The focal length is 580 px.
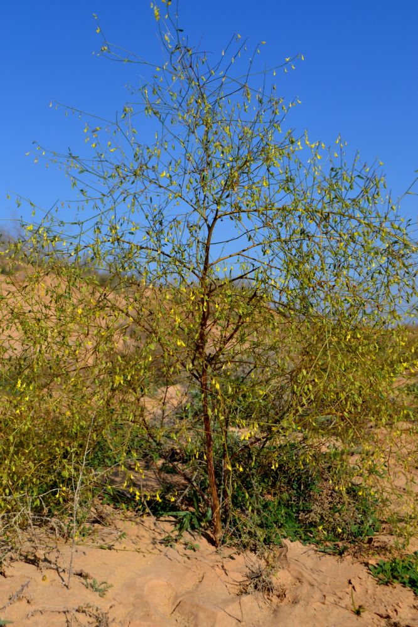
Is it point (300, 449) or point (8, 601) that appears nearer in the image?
point (8, 601)

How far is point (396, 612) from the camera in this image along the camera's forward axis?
419cm

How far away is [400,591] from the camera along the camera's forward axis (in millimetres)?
4441

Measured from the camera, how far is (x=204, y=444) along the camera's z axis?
543 centimetres

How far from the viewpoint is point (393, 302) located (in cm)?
430

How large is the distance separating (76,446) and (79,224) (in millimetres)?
1847

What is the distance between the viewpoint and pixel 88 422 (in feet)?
15.3

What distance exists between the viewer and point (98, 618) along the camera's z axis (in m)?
3.71

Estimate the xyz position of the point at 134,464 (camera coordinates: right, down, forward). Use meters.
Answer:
(-0.81, 1.64, 6.25)

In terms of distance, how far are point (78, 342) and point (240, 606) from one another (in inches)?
90.6

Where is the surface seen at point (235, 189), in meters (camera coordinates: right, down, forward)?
(0.18, -0.88, 4.09)

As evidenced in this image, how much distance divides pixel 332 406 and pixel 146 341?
1.51 m

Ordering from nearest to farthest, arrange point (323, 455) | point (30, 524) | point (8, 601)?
point (8, 601) → point (30, 524) → point (323, 455)

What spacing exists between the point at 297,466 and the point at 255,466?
0.42 metres

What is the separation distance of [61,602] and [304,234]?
9.71 ft

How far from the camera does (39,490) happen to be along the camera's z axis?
5000mm

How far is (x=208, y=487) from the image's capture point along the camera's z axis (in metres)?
5.31

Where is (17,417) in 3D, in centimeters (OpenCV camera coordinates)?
(-154, 84, 465)

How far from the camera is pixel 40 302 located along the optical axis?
4523mm

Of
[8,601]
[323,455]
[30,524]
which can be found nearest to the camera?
[8,601]

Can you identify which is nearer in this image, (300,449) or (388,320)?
(388,320)

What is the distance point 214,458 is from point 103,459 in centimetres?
119
